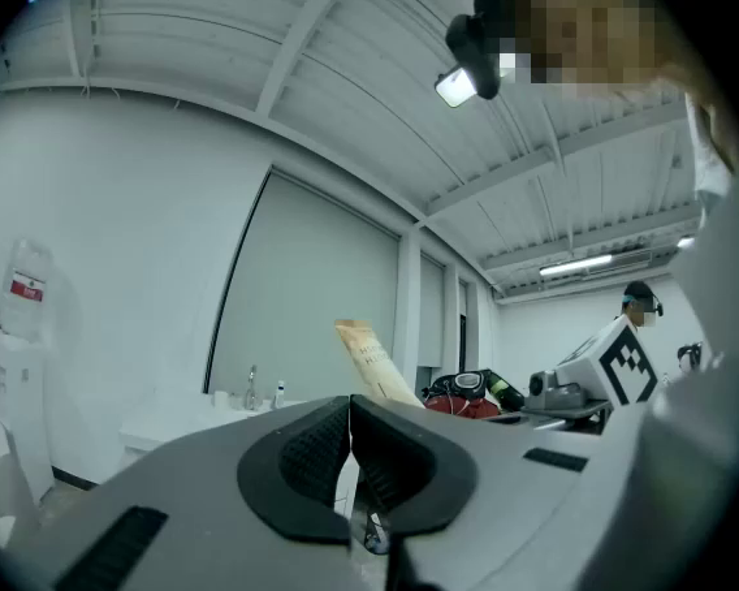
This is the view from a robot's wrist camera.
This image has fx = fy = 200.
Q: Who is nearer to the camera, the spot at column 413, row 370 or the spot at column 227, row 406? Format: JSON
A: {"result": "spot at column 227, row 406"}
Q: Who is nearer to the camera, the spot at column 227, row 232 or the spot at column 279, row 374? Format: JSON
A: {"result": "spot at column 227, row 232"}
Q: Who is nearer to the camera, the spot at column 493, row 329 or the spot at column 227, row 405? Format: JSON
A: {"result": "spot at column 227, row 405"}
